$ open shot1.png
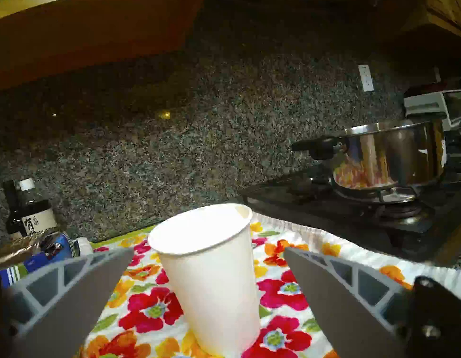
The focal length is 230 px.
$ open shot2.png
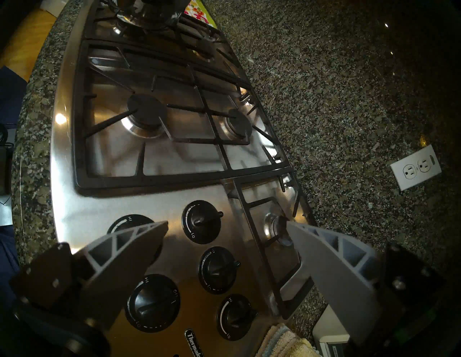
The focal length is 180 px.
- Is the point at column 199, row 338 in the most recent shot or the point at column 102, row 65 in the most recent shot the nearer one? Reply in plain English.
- From the camera's viewpoint, the closer of the point at column 199, row 338 in the most recent shot and the point at column 102, row 65 in the most recent shot is the point at column 199, row 338 in the most recent shot.
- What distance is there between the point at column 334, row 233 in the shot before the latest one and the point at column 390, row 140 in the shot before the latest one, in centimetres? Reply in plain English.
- The Euclidean distance from the point at column 334, row 233 in the shot before the latest one to the point at column 390, row 140 in the shot before the latest one measures 14.5cm.
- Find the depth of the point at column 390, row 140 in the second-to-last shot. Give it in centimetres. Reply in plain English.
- The point at column 390, row 140 in the second-to-last shot appears at a camera distance of 28.9cm.
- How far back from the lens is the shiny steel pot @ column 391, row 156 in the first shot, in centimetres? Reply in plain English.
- Seen from the camera, the shiny steel pot @ column 391, row 156 in the first shot lies at a depth of 29.8cm.
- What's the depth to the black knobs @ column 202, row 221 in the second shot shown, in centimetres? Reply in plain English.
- In camera coordinates, the black knobs @ column 202, row 221 in the second shot shown has a depth of 25.9cm.
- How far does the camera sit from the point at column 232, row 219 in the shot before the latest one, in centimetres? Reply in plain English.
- From the lens, the point at column 232, row 219 in the shot before the latest one is about 20.3cm away.
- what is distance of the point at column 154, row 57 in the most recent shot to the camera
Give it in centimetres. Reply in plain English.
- The camera is separated from the point at column 154, row 57 in the most recent shot by 33.8cm.
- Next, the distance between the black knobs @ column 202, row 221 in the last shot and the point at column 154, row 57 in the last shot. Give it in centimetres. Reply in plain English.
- Between the black knobs @ column 202, row 221 in the last shot and the point at column 154, row 57 in the last shot, the distance is 34.8cm.
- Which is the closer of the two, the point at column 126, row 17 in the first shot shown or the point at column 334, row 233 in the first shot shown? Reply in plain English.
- Looking at the point at column 126, row 17 in the first shot shown and the point at column 334, row 233 in the first shot shown, what sits nearer the lens is the point at column 334, row 233 in the first shot shown.
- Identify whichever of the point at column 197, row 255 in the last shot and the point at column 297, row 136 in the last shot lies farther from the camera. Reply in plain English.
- Of the point at column 197, row 255 in the last shot and the point at column 297, row 136 in the last shot, the one with the larger depth is the point at column 297, row 136 in the last shot.
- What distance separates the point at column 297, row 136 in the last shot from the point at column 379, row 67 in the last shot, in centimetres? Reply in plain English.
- Going straight from the point at column 297, row 136 in the last shot to the point at column 379, row 67 in the last shot covers 28.7cm.
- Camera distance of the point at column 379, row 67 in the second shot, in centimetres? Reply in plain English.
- The scene depth at the point at column 379, row 67 in the second shot is 34.0cm.
